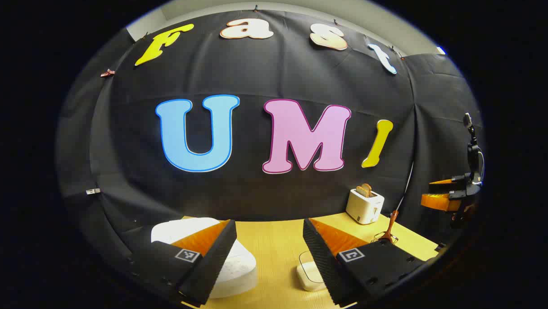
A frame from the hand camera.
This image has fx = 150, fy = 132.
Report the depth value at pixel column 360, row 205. 53.6 centimeters
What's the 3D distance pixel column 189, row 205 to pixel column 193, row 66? 67.5 centimeters
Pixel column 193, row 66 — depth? 38.2 centimeters
